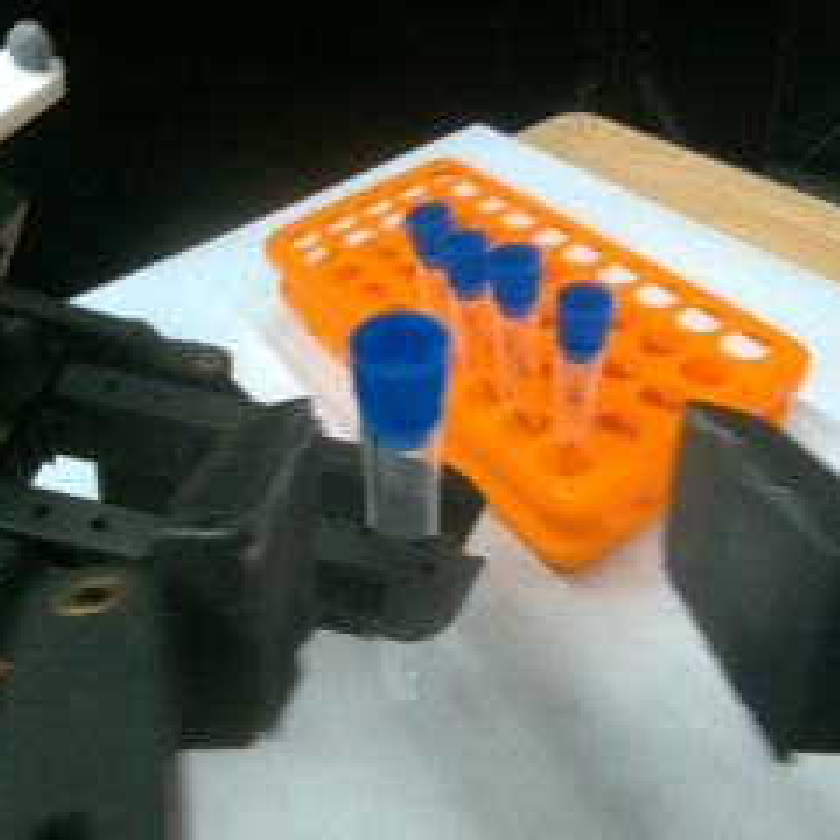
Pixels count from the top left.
- Relative to the orange rack at column 691, row 348, is the blue cap at column 397, row 341 on the left or the right in the image?
Options: left | right
- left
- left or right: which way does the blue cap at column 397, row 341 go to reach the blue-capped test tube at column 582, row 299?
Options: right | left
- right
- In comparison to the orange rack at column 691, row 348, how is the blue cap at column 397, row 341 placed relative to the camera: closer or farther?
Options: closer | farther
- closer
- In camera depth, does carrying the blue-capped test tube to the blue cap at column 397, row 341 take it farther from the lens or closer to the lens?
Options: farther | closer
- closer
